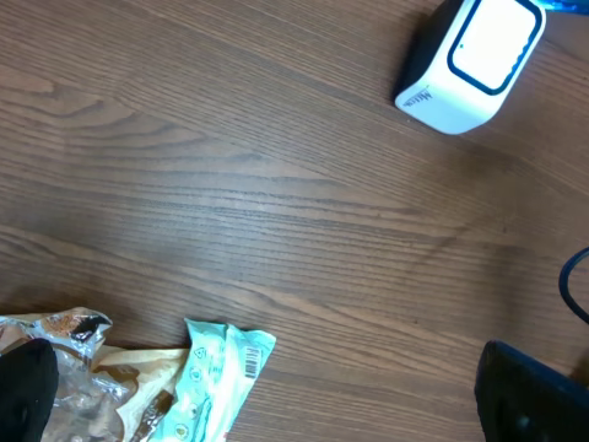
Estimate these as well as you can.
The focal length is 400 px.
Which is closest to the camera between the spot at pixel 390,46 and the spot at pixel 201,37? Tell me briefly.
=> The spot at pixel 201,37 is the nearer one.
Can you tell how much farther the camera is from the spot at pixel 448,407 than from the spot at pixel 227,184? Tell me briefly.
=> The spot at pixel 448,407 is farther by 8.7 centimetres.
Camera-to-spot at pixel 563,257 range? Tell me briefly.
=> Looks like 52.1 centimetres.
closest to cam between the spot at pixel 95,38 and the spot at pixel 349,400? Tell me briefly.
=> Closer: the spot at pixel 95,38
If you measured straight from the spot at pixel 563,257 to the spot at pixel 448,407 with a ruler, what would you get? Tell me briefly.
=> Estimated: 24.0 centimetres.
